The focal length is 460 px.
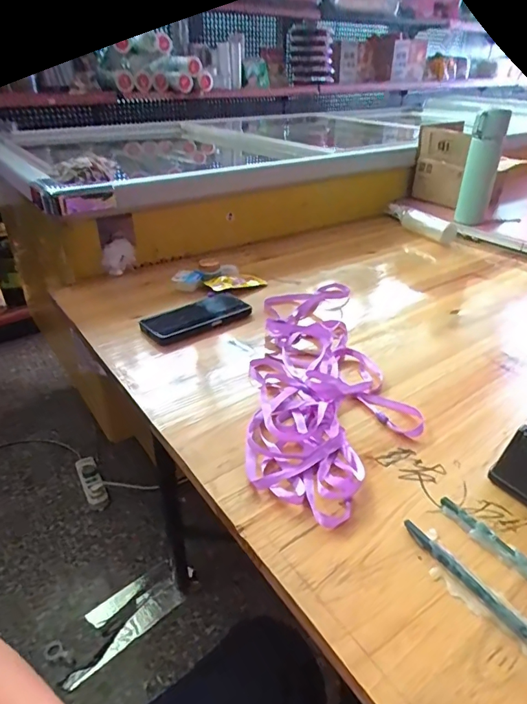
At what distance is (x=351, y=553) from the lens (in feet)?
1.225

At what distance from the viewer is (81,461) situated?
146.9 cm

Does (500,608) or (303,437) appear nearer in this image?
(500,608)

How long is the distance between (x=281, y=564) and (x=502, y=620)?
161 millimetres

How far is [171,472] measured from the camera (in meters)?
1.390

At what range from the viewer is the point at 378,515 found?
406mm

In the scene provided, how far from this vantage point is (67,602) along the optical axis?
43.95 inches

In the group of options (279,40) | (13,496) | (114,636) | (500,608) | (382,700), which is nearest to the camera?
(382,700)

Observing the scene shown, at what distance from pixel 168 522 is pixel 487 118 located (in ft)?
3.996

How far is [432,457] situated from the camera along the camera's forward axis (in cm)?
46.8

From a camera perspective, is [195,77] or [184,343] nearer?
[184,343]

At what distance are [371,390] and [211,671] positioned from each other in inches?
15.23

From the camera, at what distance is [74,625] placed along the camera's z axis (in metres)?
1.047

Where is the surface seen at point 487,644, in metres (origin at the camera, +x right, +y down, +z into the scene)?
(0.153, 0.200, 0.318)

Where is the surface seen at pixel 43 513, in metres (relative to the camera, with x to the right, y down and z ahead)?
(-0.643, 0.473, 1.358)

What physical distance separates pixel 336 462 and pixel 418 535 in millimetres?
100

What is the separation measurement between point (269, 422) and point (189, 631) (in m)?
0.795

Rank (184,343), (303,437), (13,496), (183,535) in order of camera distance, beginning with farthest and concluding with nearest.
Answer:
(13,496) > (183,535) > (184,343) > (303,437)

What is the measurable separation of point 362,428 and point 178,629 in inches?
32.06

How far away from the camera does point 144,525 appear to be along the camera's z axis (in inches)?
50.28

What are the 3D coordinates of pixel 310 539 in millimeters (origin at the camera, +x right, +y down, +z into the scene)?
(39, 156, 386)

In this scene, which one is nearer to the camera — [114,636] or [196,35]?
[114,636]

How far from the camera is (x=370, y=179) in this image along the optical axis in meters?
1.291
